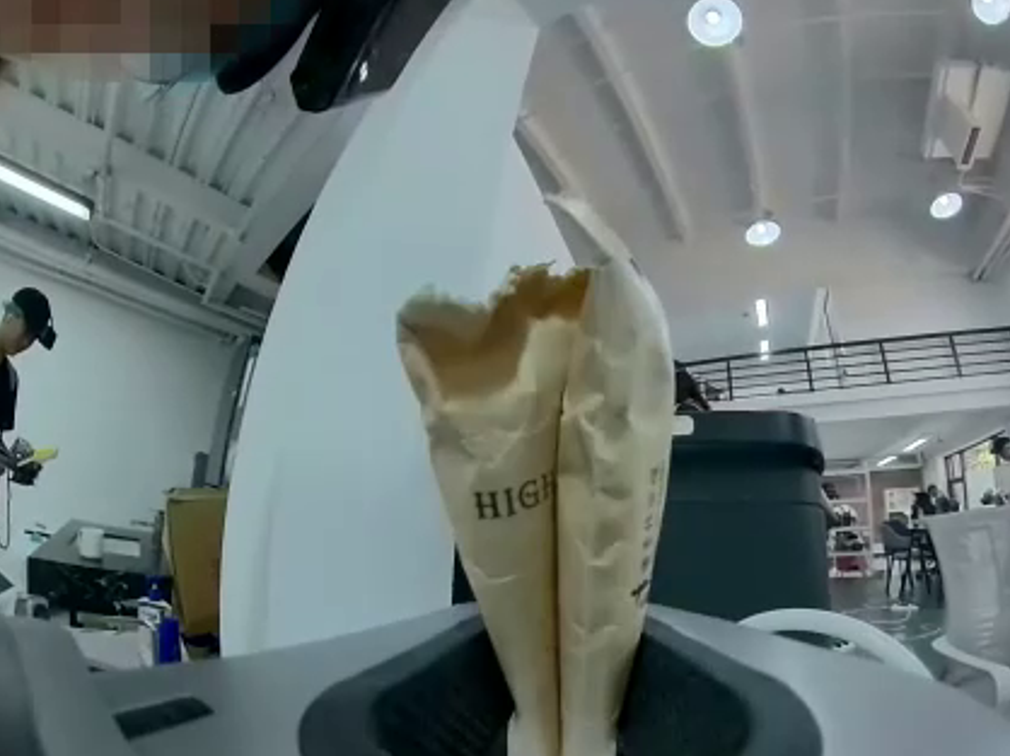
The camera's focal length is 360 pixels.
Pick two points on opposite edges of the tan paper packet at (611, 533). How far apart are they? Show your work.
Physical size ≈ 1.9 cm
Edges: (559, 533), (658, 533)
Size in the image = 658 − 559 = 99 px
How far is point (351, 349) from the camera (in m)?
0.371
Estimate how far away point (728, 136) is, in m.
3.533
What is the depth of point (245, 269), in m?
2.044
